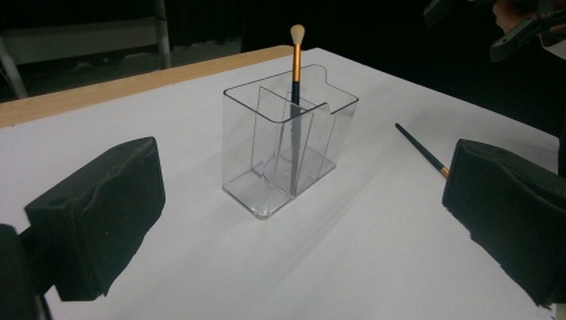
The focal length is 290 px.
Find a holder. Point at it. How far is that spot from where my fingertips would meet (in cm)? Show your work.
Where the fingertips would meet: at (295, 147), depth ≈ 10.8 cm
Holder: at (279, 147), depth ≈ 21.2 cm
Ahead = object depth - fingertip depth = 21.2 - 10.8 = 10.4 cm
Right of the fingertips ≈ -0.7 cm
Down from the fingertips ≈ -0.5 cm
Total distance = √(ahead² + right² + down²) = √(10.4² + (-0.7)² + (-0.5)²) = 10.4 cm
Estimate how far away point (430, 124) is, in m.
0.467
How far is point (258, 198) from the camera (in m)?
0.251
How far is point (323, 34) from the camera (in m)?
1.161
